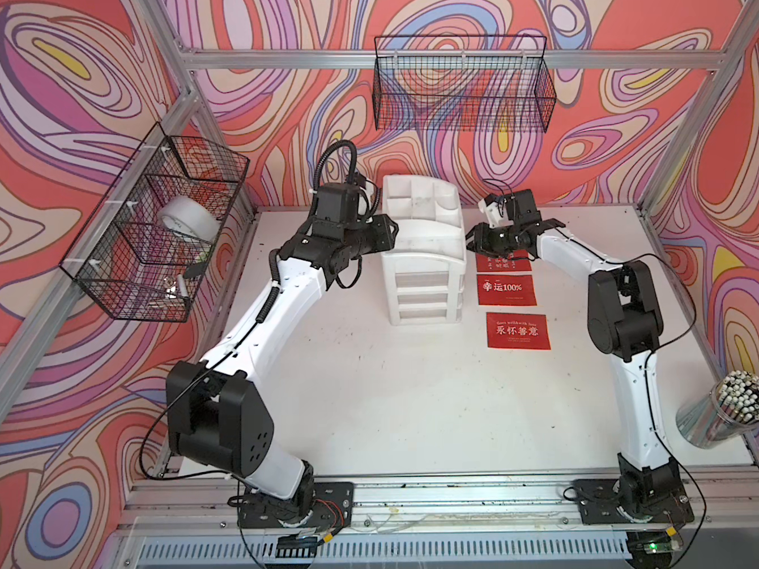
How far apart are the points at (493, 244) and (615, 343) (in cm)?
38.1
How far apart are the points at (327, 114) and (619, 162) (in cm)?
80.4
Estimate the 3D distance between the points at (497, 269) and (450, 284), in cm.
26.4
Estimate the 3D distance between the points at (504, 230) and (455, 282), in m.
0.170
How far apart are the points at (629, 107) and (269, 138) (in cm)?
91.8
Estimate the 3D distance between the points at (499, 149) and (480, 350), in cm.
53.8
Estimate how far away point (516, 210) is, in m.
0.875
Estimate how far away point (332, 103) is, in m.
1.017
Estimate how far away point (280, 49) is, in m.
0.913
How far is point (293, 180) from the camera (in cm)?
119.6
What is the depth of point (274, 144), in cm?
110.0
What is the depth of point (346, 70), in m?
0.956
